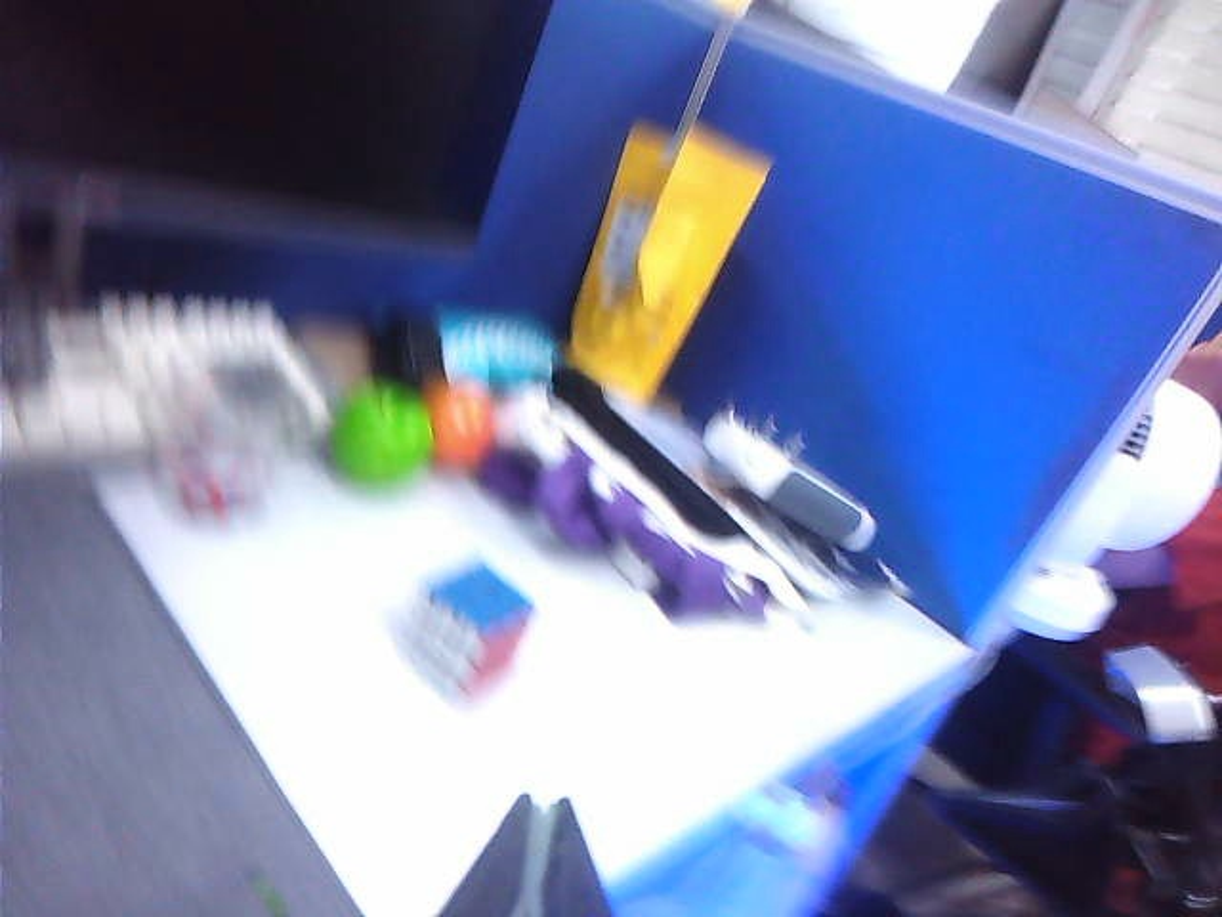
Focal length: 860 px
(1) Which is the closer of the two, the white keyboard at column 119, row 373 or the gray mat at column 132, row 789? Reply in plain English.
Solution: It's the gray mat.
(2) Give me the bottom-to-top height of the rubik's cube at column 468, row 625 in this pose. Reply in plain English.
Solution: It stands 2.3 inches high.
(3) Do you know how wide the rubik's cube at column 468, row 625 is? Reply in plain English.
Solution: Maybe 2.8 inches.
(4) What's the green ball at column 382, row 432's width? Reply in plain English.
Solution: 2.9 inches
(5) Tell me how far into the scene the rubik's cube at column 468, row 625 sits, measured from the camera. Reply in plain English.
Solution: The depth is 20.5 inches.
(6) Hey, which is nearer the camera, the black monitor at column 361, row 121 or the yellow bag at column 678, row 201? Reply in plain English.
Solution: the black monitor
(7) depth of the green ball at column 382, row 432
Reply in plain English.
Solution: The depth is 26.7 inches.
